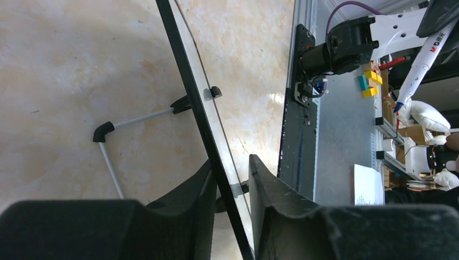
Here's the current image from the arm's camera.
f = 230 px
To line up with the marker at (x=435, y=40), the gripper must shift right.
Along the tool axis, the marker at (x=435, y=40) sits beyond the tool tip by 6.0 centimetres.
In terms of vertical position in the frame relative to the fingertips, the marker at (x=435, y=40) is further up.
